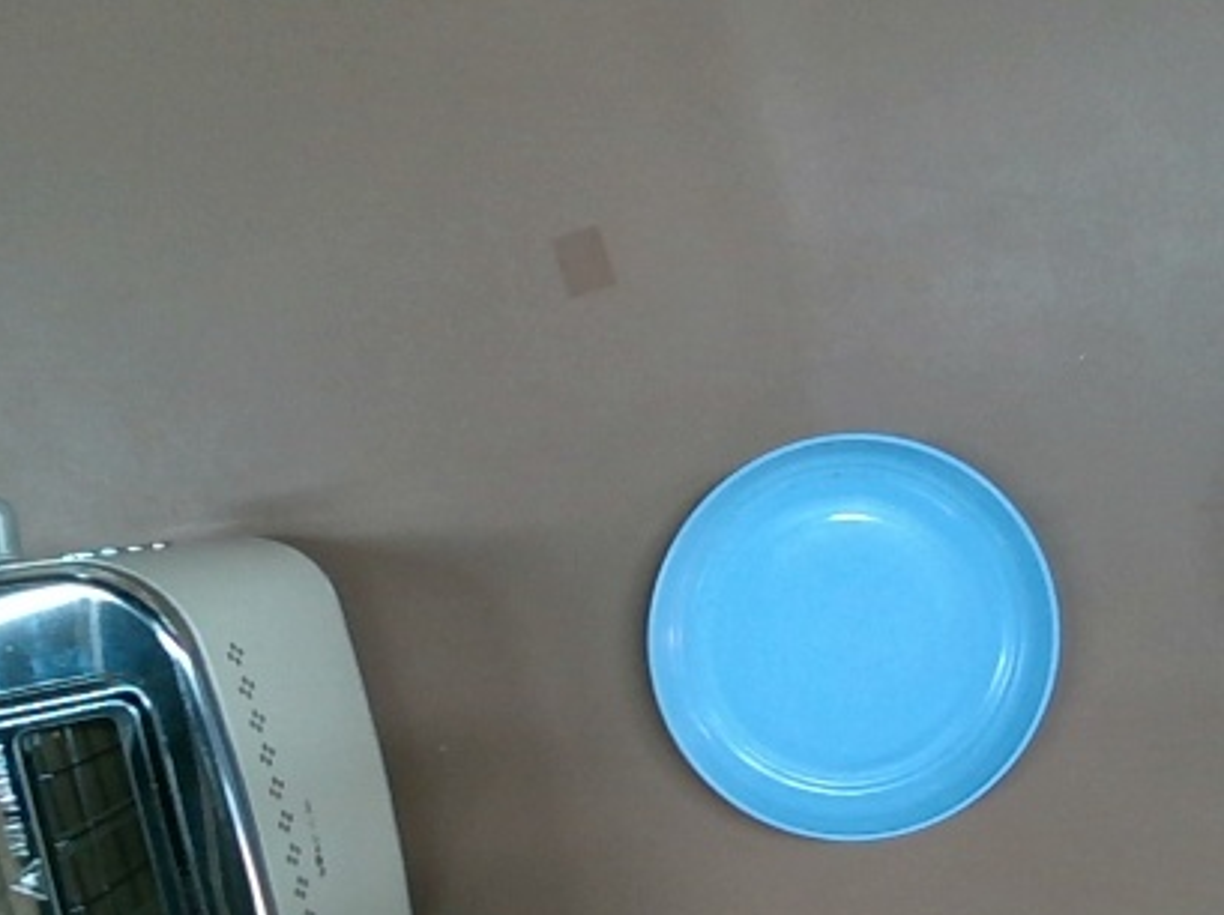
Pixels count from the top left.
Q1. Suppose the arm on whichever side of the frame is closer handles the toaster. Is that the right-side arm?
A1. No

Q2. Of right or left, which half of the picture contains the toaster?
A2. Left

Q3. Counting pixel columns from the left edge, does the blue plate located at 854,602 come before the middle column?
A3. No

